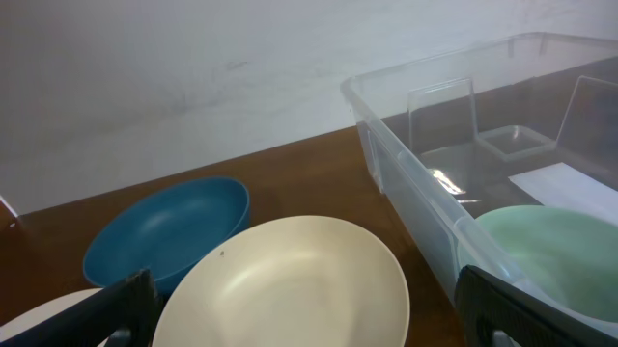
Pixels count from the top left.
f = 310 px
Turning the photo upside down by spinning it 180 degrees, on which side would the mint green bowl @ <558, 242> appear, left or right? Answer: left
Drag the mint green bowl @ <558, 242> horizontally toward the nearest side edge of the frame. Which of its sides is at the back, left or right? Answer: left
